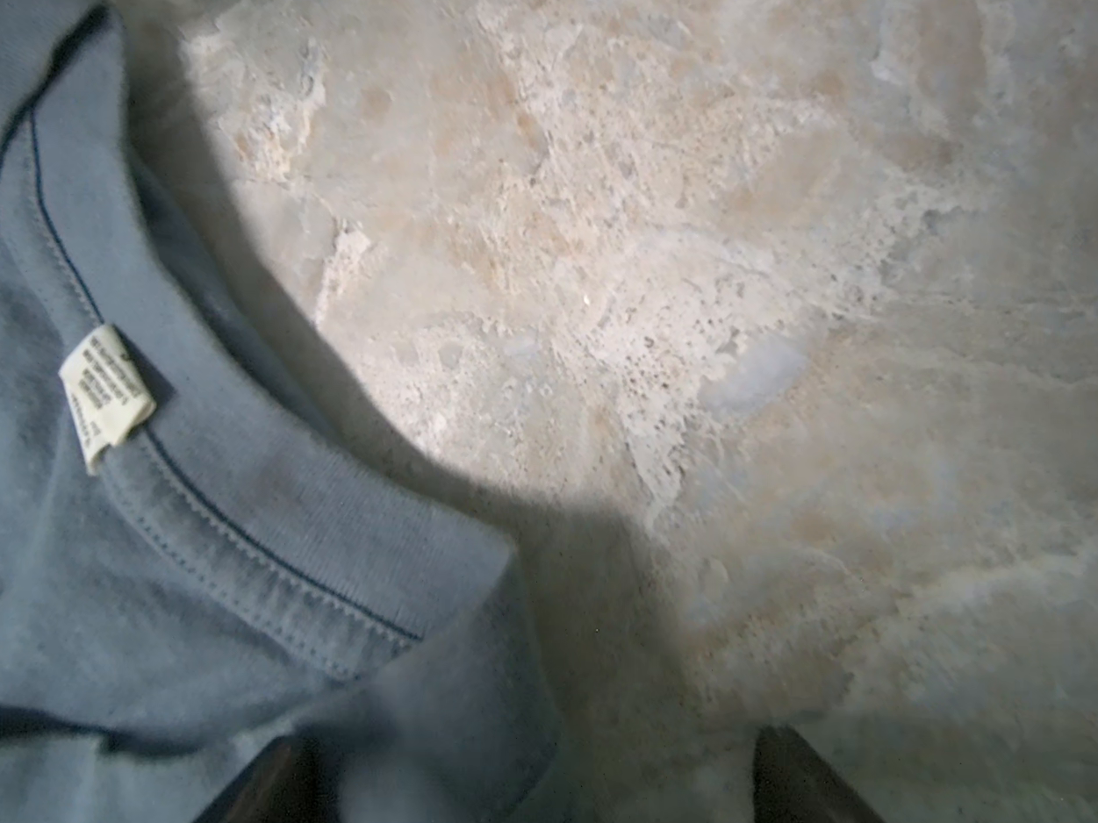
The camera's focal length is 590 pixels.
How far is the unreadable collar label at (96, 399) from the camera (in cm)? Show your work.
True size ≈ 1.5 cm
Edges: (72, 413), (141, 375)
Size in the image = √((141 − 72)² + (413 − 375)²) = 79 px
Depth = focal length × true size ÷ size in the image = 590 × 1.5 ÷ 79 = 11.2 cm
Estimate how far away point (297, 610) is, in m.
0.096
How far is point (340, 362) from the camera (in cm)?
12.3
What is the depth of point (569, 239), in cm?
11.6
